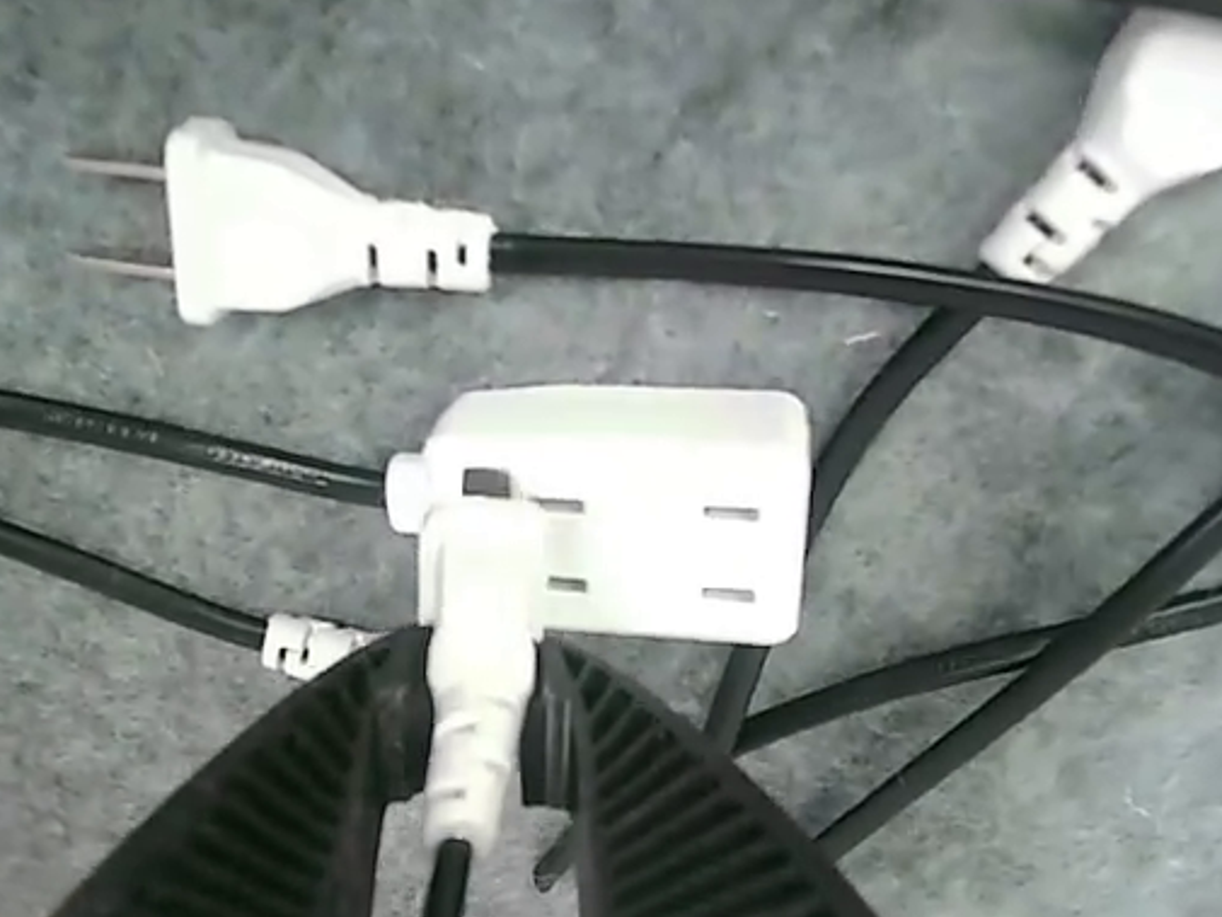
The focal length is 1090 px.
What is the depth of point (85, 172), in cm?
14.4
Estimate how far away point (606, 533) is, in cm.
14.5
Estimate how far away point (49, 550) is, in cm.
16.8
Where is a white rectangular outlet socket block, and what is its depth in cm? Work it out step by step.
Location: (671, 492)
Endpoints: (592, 633), (604, 389)
Span in pixels = sqrt((604 - 592)^2 + (633 - 389)^2) = 244 px
Real span: about 3.4 cm
Depth = focal length * real span / span in pixels = 1090 * 3.4 / 244 = 15.2 cm
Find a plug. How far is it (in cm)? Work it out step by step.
Location: (274, 235)
Endpoints: (272, 146), (292, 307)
Span in pixels = sqrt((292 - 272)^2 + (307 - 146)^2) = 162 px
Real span: about 2.0 cm
Depth = focal length * real span / span in pixels = 1090 * 2.0 / 162 = 13.5 cm
